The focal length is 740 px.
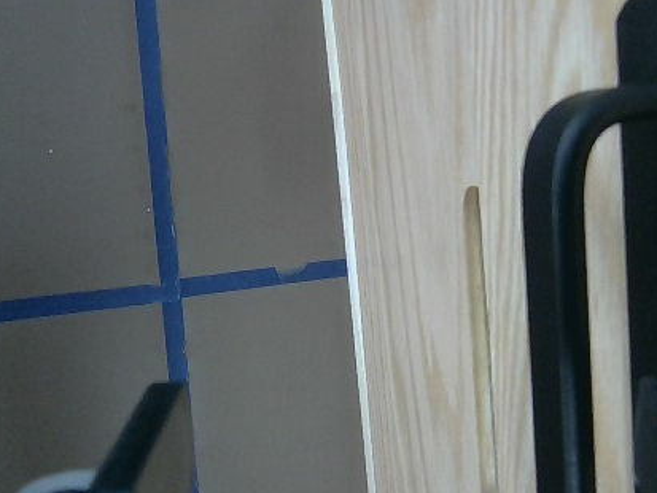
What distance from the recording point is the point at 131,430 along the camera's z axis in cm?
12.3

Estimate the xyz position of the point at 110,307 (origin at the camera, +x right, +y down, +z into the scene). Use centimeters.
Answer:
(-10.4, 2.9, 35.6)

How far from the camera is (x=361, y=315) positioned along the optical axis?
1.228ft

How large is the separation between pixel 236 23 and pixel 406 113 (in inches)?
4.56

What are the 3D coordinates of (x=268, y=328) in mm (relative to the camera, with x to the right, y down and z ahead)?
(-31, 42, 378)

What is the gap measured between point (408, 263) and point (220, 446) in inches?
5.63

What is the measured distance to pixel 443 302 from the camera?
0.917 ft

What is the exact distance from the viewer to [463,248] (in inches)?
10.03

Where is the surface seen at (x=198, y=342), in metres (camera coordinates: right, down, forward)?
(-0.064, 0.048, 0.369)

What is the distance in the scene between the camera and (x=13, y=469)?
13.72 inches

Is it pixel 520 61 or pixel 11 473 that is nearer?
pixel 520 61

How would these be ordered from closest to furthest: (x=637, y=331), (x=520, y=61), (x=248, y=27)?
(x=637, y=331)
(x=520, y=61)
(x=248, y=27)

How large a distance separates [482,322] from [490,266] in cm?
2.2

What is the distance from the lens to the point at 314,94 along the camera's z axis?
0.372 metres

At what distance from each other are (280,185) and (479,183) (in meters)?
0.153

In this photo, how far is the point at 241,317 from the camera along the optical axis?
373mm

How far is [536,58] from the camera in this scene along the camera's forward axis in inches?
7.91

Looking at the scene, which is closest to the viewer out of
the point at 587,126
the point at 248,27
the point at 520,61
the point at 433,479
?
the point at 587,126

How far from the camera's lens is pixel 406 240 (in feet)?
1.013

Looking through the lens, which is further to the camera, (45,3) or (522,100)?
(45,3)

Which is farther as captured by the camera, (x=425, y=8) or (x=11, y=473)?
(x=11, y=473)

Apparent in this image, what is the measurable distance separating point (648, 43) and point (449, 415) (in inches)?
6.60

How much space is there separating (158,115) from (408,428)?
18.7 centimetres
